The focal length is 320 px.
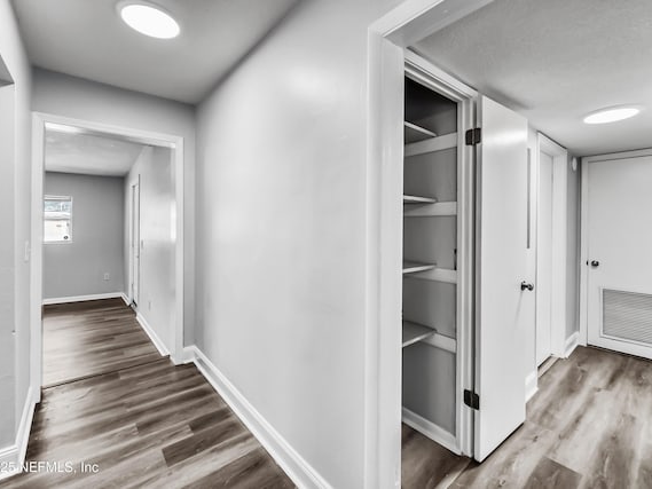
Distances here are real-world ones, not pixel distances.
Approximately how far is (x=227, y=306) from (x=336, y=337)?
4.26 feet

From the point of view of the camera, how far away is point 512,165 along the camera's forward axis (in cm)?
192

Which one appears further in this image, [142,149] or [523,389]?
[142,149]

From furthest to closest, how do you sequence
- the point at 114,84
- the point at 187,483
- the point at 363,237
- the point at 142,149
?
the point at 142,149 > the point at 114,84 > the point at 187,483 > the point at 363,237

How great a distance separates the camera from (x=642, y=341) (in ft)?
10.4

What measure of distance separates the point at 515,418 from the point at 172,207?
3.19 metres

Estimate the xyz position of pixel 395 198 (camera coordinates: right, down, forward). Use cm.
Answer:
(28, -18, 127)

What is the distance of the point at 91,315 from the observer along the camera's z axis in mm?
4983

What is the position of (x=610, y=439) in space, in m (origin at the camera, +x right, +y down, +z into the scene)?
(1.81, 1.24, 1.94)

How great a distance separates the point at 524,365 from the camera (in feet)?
6.84

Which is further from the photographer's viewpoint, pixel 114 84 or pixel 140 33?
pixel 114 84

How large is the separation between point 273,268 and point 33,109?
2126 mm

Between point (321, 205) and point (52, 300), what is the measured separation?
21.5 ft

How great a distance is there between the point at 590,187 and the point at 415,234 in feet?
9.05

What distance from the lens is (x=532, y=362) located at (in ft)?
8.19

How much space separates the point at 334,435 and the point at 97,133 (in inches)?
111

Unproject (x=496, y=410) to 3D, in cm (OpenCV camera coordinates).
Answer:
(102, 99, 185)

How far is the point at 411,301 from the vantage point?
2154mm

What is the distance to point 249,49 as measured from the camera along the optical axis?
80.7 inches

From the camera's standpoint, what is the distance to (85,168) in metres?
5.60

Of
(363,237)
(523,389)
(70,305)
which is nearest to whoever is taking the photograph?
(363,237)

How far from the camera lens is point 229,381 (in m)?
2.42

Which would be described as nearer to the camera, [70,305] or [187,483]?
[187,483]
